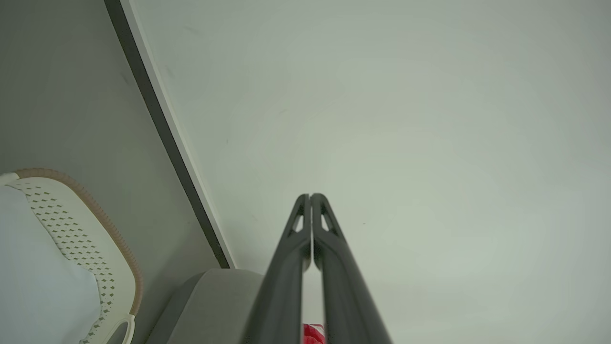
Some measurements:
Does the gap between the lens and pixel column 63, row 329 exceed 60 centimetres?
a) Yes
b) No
b
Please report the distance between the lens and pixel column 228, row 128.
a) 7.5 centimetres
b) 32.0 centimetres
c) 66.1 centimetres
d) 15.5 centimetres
c
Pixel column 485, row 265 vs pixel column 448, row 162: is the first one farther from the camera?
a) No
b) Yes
b
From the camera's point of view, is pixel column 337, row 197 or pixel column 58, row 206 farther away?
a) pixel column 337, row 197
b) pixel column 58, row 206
a
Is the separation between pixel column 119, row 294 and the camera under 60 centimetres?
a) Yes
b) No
a
